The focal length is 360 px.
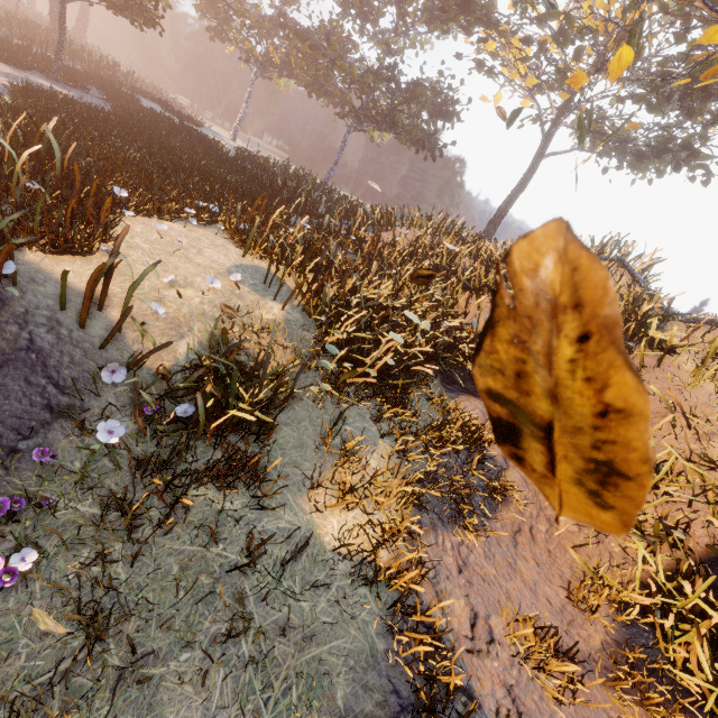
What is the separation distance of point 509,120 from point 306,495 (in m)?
4.84

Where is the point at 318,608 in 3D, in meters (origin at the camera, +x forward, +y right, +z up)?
(3.51, -0.40, -2.44)

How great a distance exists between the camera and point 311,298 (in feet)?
24.8

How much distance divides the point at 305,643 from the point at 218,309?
4.81 meters

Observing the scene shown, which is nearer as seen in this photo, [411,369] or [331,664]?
[331,664]

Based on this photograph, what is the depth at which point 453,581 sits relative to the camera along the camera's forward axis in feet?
16.7

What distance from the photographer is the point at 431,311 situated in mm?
9711

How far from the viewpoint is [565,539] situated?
21.7ft

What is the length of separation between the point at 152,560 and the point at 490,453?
6.21 m

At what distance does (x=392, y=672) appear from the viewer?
332cm

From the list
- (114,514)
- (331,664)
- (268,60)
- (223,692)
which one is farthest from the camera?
(268,60)

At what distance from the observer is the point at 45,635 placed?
2.65 meters

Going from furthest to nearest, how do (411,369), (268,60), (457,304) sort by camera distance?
(268,60) → (457,304) → (411,369)

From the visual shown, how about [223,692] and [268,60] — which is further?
[268,60]

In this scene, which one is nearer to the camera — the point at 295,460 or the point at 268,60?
the point at 295,460

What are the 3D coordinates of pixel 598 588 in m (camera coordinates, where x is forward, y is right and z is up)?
(5.85, 3.90, -3.74)

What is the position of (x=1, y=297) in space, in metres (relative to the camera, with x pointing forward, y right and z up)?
(4.04, -4.02, 0.69)

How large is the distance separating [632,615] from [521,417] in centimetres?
726

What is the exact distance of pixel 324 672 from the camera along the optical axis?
3.12m

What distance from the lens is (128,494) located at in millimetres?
3656

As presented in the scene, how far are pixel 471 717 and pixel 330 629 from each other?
4.97 feet

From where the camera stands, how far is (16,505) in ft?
10.2

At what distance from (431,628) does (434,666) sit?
370 millimetres
